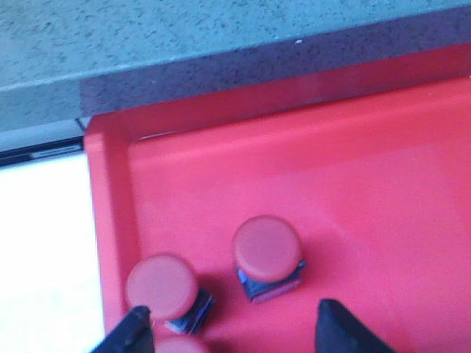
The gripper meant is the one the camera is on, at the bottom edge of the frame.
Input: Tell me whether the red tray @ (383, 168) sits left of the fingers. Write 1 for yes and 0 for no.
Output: 0
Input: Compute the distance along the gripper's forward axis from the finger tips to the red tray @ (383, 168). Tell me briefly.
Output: Still 24 centimeters.
